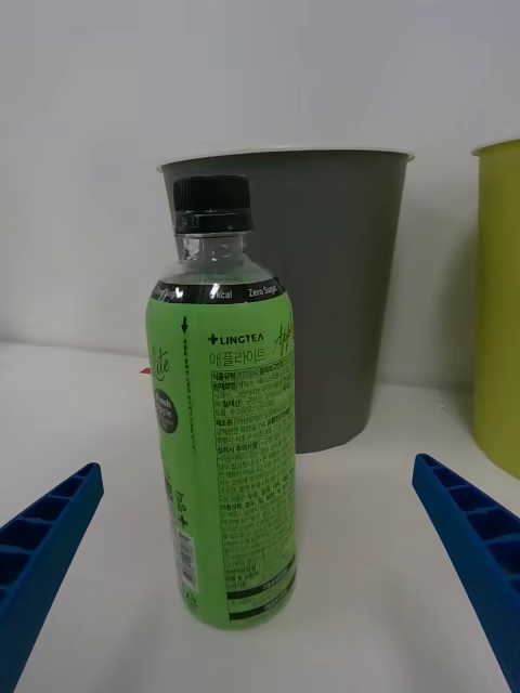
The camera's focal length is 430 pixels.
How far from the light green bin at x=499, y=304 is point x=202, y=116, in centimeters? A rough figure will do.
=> 36 cm.
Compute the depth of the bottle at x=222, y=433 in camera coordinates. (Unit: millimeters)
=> 169 mm.
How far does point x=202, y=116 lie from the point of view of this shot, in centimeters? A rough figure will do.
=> 45 cm.
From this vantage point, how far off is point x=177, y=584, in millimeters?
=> 233 mm.
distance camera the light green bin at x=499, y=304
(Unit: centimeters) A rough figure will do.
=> 29 cm.
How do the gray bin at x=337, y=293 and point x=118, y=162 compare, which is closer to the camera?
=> The gray bin at x=337, y=293.
